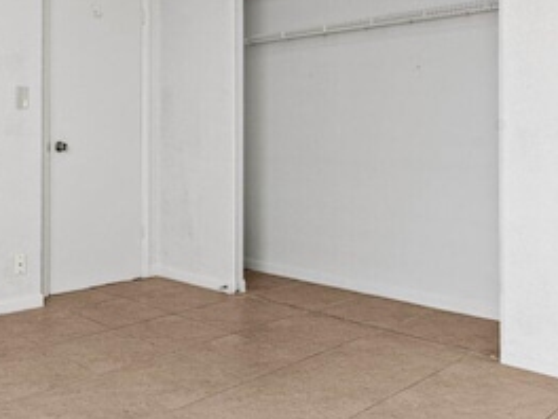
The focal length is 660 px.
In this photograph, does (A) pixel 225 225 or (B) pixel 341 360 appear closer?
(B) pixel 341 360

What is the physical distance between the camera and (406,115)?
4.75 metres

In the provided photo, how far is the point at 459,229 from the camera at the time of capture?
15.1 feet

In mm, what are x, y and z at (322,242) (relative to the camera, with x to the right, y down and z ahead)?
(288, 230, 5260)

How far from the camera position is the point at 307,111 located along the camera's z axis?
17.1 feet

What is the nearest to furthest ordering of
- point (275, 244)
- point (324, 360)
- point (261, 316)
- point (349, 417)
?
point (349, 417)
point (324, 360)
point (261, 316)
point (275, 244)

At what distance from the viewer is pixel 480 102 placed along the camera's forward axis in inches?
174

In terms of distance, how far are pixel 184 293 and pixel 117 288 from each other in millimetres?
491

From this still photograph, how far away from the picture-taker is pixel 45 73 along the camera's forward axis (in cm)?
420

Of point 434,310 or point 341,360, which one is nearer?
point 341,360

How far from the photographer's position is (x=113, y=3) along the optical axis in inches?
182

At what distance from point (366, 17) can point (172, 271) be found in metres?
2.35

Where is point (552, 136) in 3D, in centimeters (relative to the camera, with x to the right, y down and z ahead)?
(123, -36, 344)

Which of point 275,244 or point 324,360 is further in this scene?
point 275,244

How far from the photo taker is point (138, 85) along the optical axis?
491cm

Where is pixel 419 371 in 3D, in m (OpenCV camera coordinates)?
(0.61, 0.74, 3.45)

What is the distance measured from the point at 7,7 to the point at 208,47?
1.54 meters

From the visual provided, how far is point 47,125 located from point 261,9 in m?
2.10

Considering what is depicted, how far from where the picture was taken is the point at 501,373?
3.51 metres

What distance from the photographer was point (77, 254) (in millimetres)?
4569

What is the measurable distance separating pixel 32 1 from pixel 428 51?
2619mm

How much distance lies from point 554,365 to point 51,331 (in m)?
2.49

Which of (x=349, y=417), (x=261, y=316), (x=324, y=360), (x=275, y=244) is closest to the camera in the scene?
(x=349, y=417)
